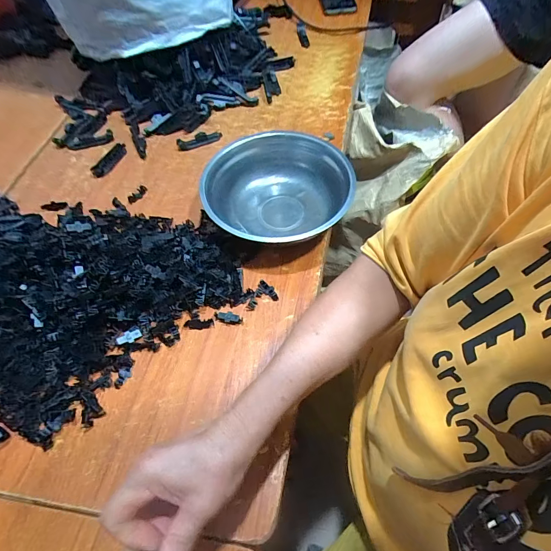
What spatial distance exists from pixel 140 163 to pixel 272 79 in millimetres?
314

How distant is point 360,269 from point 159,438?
27.4cm

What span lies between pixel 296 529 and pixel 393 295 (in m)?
0.74

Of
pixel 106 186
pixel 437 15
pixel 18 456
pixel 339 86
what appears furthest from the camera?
pixel 437 15

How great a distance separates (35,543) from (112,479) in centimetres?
8.1

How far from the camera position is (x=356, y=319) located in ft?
1.01

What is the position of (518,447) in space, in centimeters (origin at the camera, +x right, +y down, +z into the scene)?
(14.1, 9.9, 17.1)

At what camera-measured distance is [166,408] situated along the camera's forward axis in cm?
37.7

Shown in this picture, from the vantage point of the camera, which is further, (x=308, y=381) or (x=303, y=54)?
(x=303, y=54)

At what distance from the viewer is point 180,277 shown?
439mm

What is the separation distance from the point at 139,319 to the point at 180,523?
0.801ft

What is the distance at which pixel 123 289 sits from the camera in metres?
0.42

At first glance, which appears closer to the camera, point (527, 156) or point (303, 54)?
point (527, 156)

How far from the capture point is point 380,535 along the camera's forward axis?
328mm

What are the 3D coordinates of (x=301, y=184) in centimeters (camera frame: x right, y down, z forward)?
(4.5, -13.6, 54.9)

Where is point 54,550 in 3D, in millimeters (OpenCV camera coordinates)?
(-206, 260, 315)

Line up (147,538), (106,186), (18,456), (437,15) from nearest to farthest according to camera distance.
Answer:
(147,538) < (18,456) < (106,186) < (437,15)

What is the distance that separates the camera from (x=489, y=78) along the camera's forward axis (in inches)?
28.22

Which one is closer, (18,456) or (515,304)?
(515,304)

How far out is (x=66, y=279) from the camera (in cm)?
41.1

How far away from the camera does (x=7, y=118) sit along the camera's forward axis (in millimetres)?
728

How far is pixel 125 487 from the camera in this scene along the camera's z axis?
24.8 cm

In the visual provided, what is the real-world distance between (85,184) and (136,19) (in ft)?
0.87
